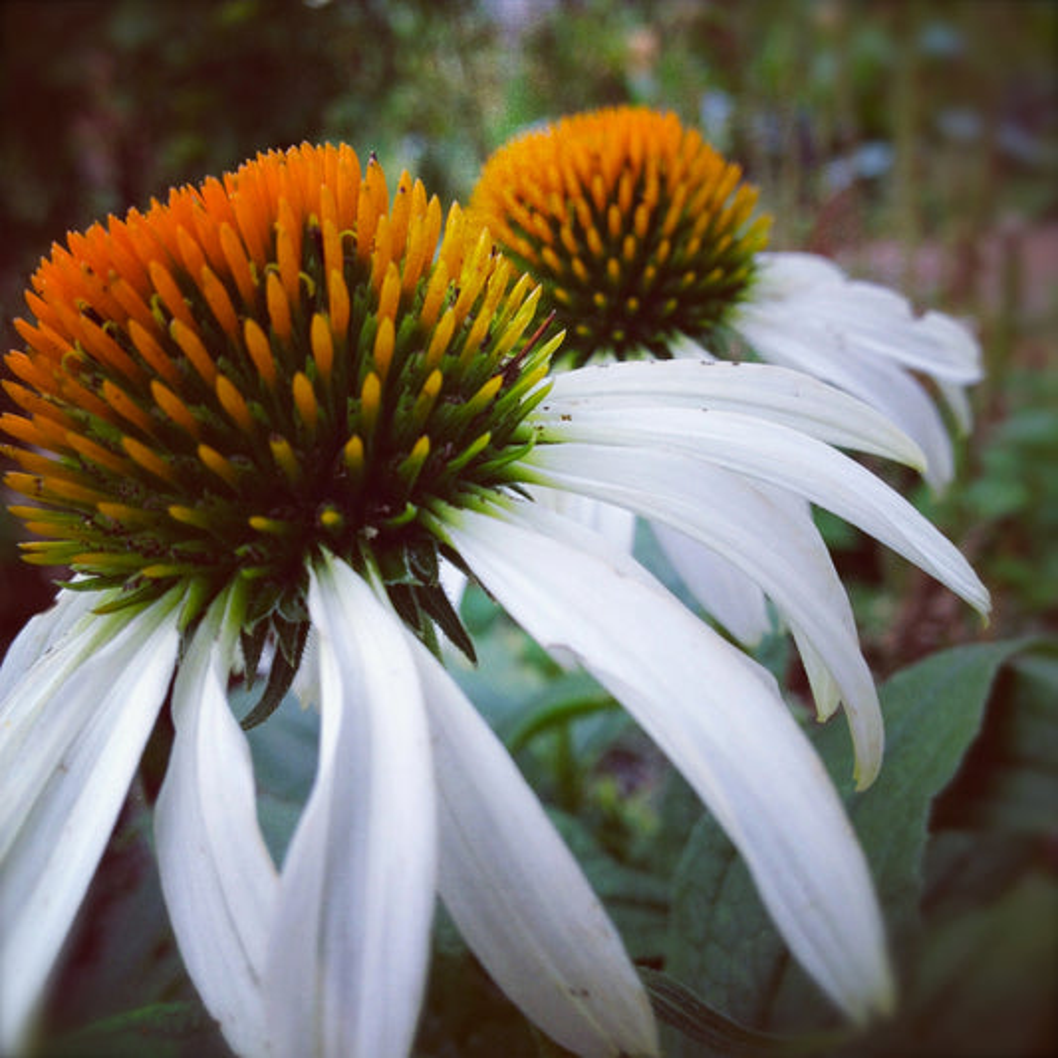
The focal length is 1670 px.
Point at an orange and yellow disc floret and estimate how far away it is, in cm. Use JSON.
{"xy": [624, 227], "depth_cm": 17.8}
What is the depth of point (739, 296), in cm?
18.0
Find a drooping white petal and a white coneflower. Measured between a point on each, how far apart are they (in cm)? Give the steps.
Drooping white petal: pixel (703, 737), depth ≈ 9.9 cm
White coneflower: pixel (705, 290), depth ≈ 17.6 cm
Gap across the image ≈ 3.8 cm
Depth gap = 17.6 − 9.9 = 7.7 cm
Straight-line distance = √(gap across the image² + depth gap²) = √(3.8² + 7.7²) = 8.6 cm
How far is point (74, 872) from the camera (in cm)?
10.4
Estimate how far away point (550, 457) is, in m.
0.13
